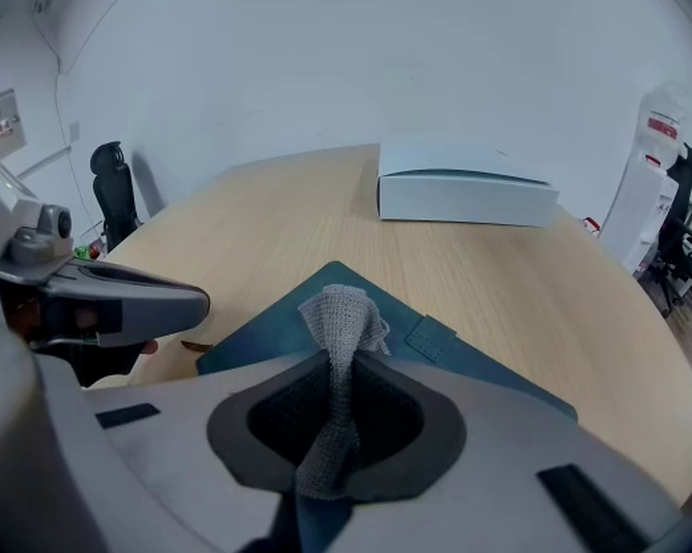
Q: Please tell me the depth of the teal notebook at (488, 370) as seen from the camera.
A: It's about 10.0 cm away.
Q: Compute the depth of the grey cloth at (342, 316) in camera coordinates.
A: 11.2 cm or so.
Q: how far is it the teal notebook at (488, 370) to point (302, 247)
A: That's roughly 21.8 cm.
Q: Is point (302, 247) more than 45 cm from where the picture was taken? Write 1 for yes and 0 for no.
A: 0
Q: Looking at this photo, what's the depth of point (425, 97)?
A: Approximately 56.7 cm.
